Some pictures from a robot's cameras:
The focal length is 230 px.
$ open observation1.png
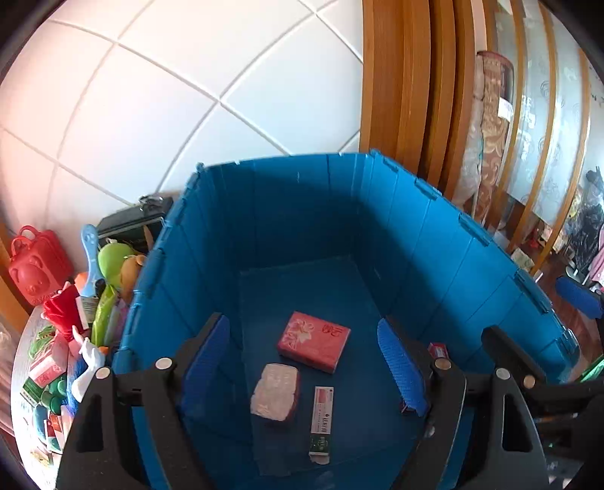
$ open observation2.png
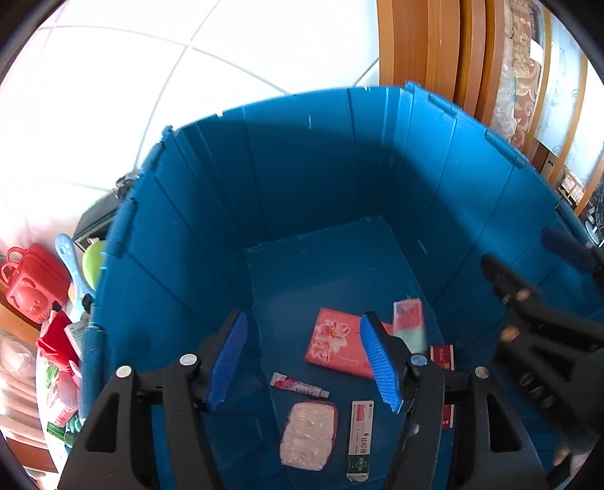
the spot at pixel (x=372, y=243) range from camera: 459 millimeters
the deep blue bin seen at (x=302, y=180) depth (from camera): 393 millimeters
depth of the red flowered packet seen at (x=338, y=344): 309 millimeters
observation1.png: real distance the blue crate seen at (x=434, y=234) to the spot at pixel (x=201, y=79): 672 millimeters
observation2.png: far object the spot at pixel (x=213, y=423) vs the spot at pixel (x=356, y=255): the spot at pixel (x=356, y=255)
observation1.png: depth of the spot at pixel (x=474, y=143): 698 millimeters
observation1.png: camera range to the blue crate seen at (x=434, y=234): 315 millimeters
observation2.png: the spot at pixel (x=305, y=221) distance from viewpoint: 467 millimeters
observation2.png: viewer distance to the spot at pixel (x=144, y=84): 313 millimeters
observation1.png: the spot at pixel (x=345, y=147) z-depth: 736 millimeters
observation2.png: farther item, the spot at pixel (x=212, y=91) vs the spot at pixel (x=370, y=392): the spot at pixel (x=212, y=91)
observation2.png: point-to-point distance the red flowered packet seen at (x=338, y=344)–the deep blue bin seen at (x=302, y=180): 276 millimeters
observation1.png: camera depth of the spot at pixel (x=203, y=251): 333 millimeters
